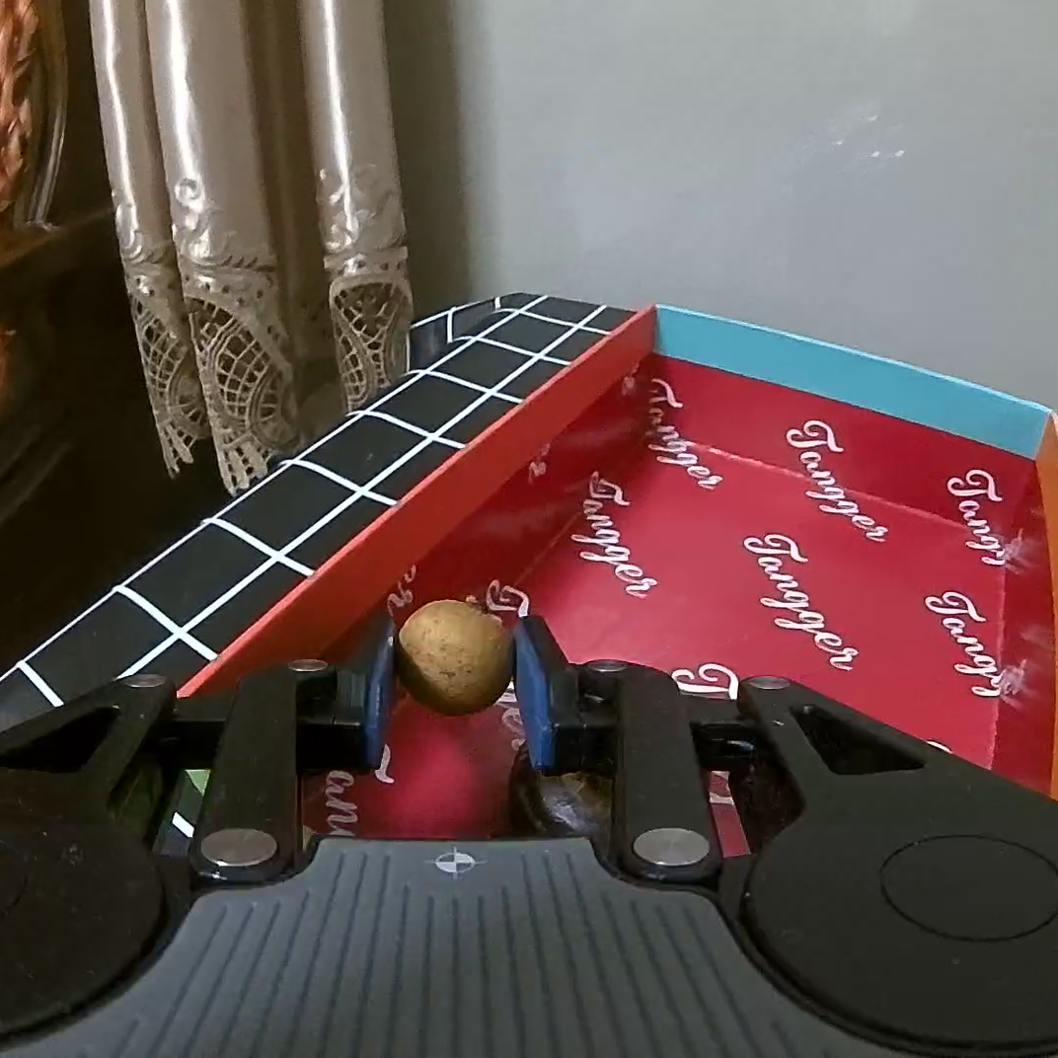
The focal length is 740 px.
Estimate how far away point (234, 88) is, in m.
0.41
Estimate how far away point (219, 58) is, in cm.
39.5
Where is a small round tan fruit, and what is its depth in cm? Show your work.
Position in the image: (453, 649)
Edges: (453, 600), (453, 714)
Span in the image = 714 - 600 = 114 px
Physical span ~ 2.0 cm
Depth = focal length * physical span / span in the image = 740 * 2.0 / 114 = 13.0 cm
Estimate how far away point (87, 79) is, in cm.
49.2
